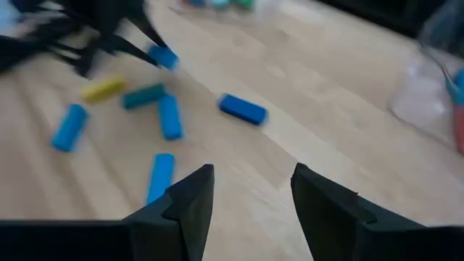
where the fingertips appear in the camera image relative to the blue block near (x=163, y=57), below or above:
below
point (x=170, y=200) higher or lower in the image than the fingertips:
lower
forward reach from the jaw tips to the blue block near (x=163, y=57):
288 mm
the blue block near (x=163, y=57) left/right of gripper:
left
